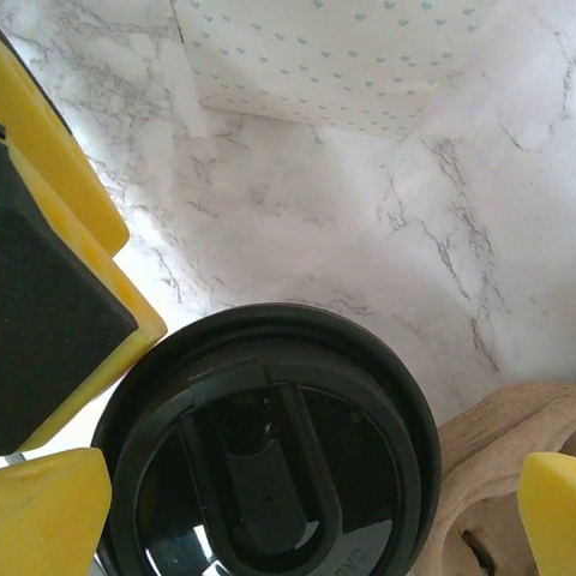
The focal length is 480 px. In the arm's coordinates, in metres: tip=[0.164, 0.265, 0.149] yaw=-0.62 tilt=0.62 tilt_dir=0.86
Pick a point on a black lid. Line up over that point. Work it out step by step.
Black lid: at (268, 441)
Where the gripper would land: (308, 452)
Error right in the picture ≈ -0.010 m
Error up in the picture ≈ 0.003 m
Picture right, in the arm's axes = (cos(yaw), sin(yaw)) = (cos(-0.62), sin(-0.62)) = (0.814, -0.581)
Picture up, in the arm's axes = (-sin(yaw), cos(yaw)) = (0.581, 0.814)
Move = error right × picture right + error up × picture up = -0.010 × (0.814, -0.581) + 0.003 × (0.581, 0.814) = (-0.006, 0.008) m
New position = tip + move = (0.164, 0.265) + (-0.006, 0.008) = (0.158, 0.273) m
Length of the move = √((-0.006)² + 0.008²) = 0.010 m
Already lined up (within 0.02 m)? 0.010 < 0.02, so yes
